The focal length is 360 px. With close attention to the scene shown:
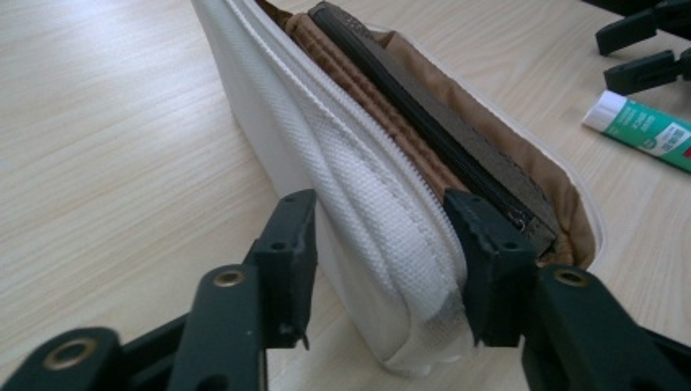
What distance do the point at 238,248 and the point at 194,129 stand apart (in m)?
0.094

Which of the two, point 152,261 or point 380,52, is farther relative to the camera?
point 380,52

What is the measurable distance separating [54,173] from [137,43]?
13.9 centimetres

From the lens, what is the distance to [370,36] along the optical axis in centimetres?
20.0

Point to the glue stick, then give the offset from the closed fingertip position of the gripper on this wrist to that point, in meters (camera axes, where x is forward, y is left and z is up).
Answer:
(644, 129), offset (0.113, -0.184, 0.050)

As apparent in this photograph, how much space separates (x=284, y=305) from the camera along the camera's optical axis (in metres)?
0.074

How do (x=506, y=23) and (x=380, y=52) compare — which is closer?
(x=380, y=52)

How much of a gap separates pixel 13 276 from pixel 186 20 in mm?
241

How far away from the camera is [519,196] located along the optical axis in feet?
0.402

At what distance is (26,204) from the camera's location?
182 mm

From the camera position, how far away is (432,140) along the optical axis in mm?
155

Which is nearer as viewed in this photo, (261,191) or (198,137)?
(261,191)

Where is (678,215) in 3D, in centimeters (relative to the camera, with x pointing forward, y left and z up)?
(20.8, -19.7, -1.2)

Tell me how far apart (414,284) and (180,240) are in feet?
0.448

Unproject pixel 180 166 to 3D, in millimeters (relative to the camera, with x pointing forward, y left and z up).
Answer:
(205, 96, 17)

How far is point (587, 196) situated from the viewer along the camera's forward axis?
0.213 metres

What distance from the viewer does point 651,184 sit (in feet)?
0.730

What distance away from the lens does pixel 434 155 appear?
0.502 feet
